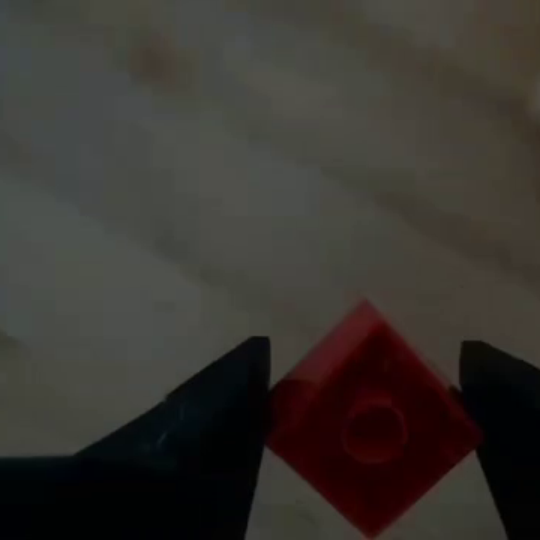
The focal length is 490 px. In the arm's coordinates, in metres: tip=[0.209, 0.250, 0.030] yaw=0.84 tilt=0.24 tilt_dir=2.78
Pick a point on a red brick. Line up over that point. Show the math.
Red brick: at (368, 417)
Going straight down, the gripper lands at: (370, 355)
Error right in the picture: about -0.001 m
Error up in the picture: about -0.003 m
Picture right, in the arm's axes = (cos(yaw), sin(yaw)) = (cos(0.84), sin(0.84)) = (0.667, 0.745)
Picture up, in the arm's axes = (-sin(yaw), cos(yaw)) = (-0.745, 0.667)
Move = error right * picture right + error up * picture up = -0.001 * (0.667, 0.745) + (-0.003) * (-0.745, 0.667) = (0.002, -0.003) m
Goal = tip + move = (0.209, 0.250) + (0.002, -0.003) = (0.211, 0.247) m
Length of the move = sqrt(0.002^2 + (-0.003)^2) = 0.004 m
Lined up to begin with (within 0.02 m)? 0.004 < 0.02, so yes
